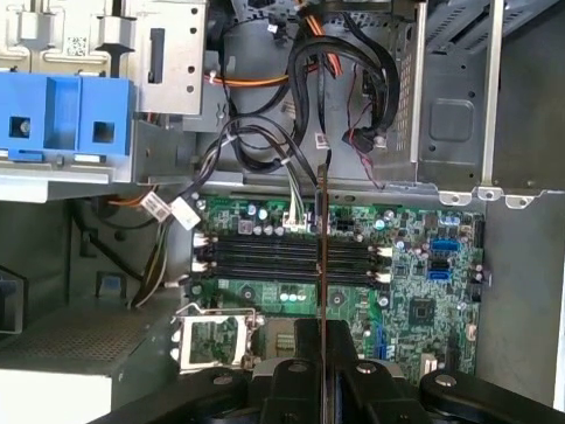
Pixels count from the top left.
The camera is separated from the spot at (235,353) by 0.390 m.
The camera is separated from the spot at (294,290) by 0.390 m.
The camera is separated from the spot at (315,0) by 0.322 m.
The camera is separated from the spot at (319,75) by 0.371 m.
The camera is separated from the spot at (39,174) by 0.236 m.
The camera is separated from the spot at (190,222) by 0.361 m.
